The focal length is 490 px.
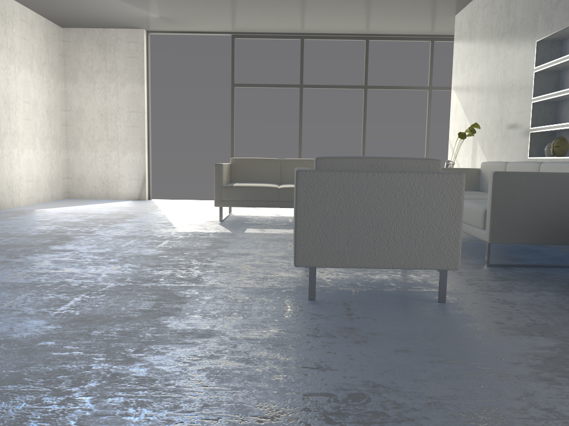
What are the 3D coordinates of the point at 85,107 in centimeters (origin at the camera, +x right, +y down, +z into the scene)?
(-294, -156, 729)

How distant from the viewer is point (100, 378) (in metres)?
1.42

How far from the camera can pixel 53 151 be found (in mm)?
6967

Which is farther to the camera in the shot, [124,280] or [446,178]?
[124,280]

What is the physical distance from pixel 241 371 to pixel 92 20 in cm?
664

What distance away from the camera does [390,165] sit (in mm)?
2228

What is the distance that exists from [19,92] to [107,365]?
18.6ft

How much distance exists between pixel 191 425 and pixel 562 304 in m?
1.84

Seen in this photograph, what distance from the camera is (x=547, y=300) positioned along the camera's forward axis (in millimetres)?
2318

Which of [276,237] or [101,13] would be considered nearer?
[276,237]

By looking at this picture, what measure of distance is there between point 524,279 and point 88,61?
6.66m

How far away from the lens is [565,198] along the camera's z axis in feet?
9.69

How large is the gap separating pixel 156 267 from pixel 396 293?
1374 millimetres

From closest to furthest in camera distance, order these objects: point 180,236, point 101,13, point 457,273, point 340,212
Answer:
point 340,212 < point 457,273 < point 180,236 < point 101,13

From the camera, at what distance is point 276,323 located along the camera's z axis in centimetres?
193

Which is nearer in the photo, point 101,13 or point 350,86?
point 101,13

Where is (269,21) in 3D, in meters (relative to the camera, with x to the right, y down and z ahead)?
(-0.20, -2.59, 6.67)

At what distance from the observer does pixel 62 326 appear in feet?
6.06

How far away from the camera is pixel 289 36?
23.9 ft

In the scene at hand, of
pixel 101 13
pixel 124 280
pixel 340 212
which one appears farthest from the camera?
pixel 101 13

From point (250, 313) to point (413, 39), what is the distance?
6.35 meters

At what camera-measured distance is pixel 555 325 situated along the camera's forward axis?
6.42ft

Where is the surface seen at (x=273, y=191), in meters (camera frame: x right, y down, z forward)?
(-0.12, -0.22, 4.98)
